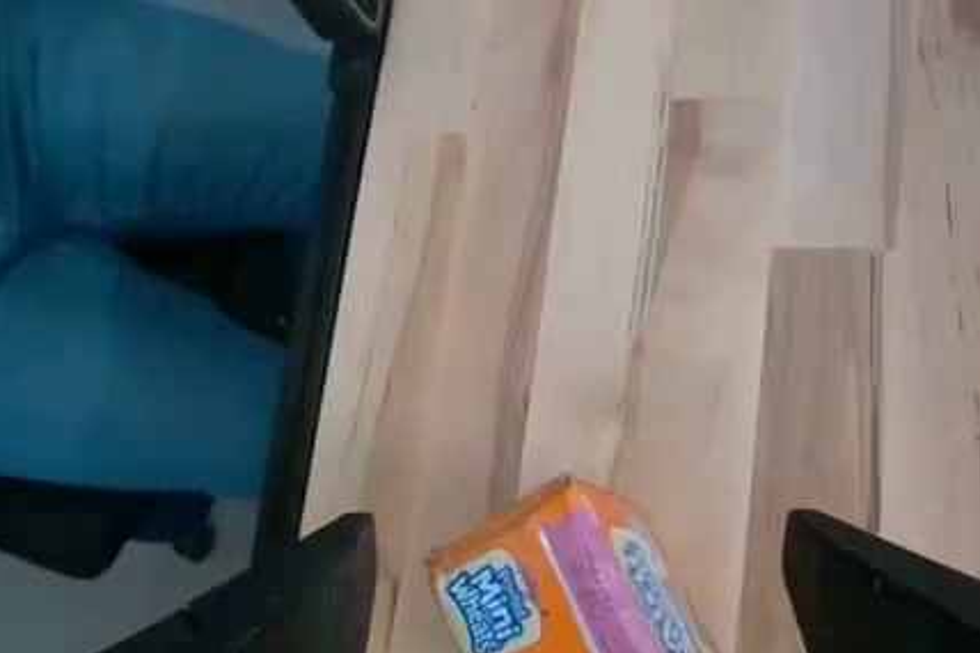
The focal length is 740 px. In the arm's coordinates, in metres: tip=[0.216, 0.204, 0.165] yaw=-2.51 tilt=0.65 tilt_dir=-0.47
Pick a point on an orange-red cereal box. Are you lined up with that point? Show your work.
Orange-red cereal box: pixel (582, 640)
Going straight down, the gripper lands at: (702, 560)
Error right in the image ≈ -0.015 m
Error up in the image ≈ -0.019 m
Image right, in the arm's axes = (cos(yaw), sin(yaw)) = (cos(-2.51), sin(-2.51)) = (-0.807, -0.590)
Image up, in the arm's axes = (-sin(yaw), cos(yaw)) = (0.590, -0.807)
Move = error right · image right + error up · image up = -0.015 · (-0.807, -0.590) + (-0.019) · (0.590, -0.807) = (0.001, 0.024) m
Goal = tip + move = (0.216, 0.204) + (0.001, 0.024) = (0.217, 0.228) m
Distance to move = √(0.001² + 0.024²) = 0.024 m
Lined up (within 0.02 m)? 0.024 ≥ 0.02, so no
